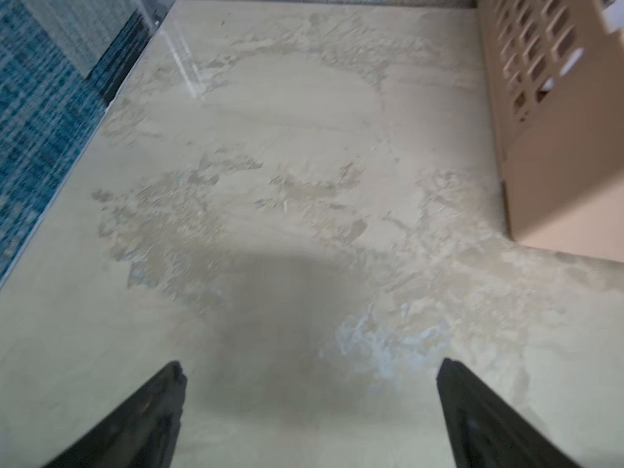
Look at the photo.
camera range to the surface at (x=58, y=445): 0.145 m.
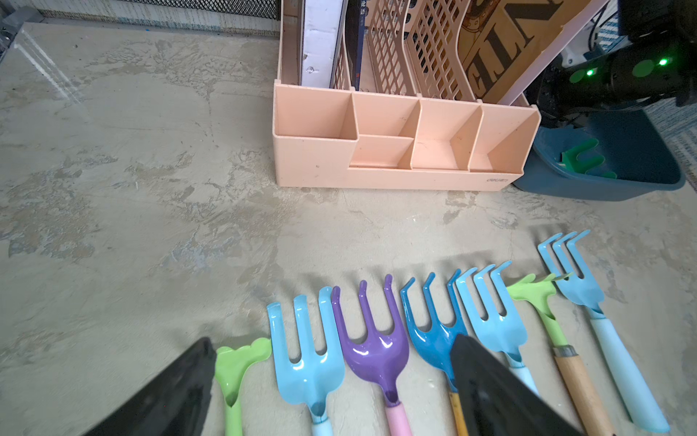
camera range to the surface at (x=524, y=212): 0.355 m.
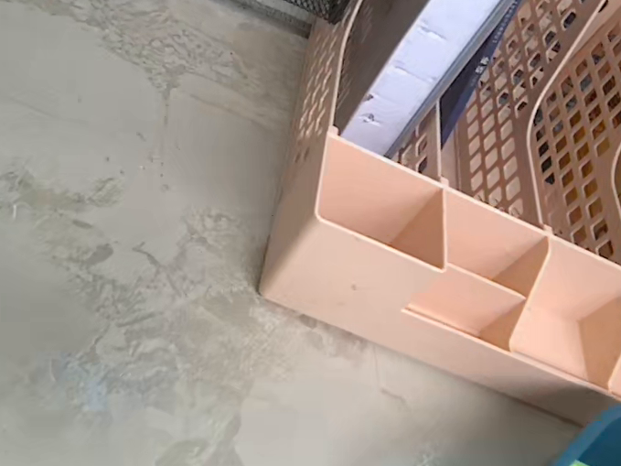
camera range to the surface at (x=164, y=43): 0.497 m.
